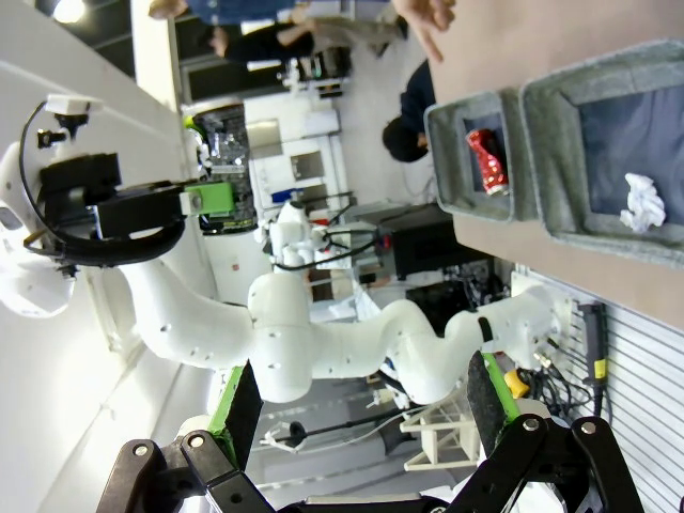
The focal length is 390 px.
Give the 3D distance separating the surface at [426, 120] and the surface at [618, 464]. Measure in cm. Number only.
81.6
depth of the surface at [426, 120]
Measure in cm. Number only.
79.2
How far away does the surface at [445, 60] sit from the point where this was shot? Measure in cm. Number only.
78.6
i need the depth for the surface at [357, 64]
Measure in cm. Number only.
438.7
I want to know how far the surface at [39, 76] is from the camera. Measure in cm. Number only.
190.4
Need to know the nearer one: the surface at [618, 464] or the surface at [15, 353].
surface at [618, 464]
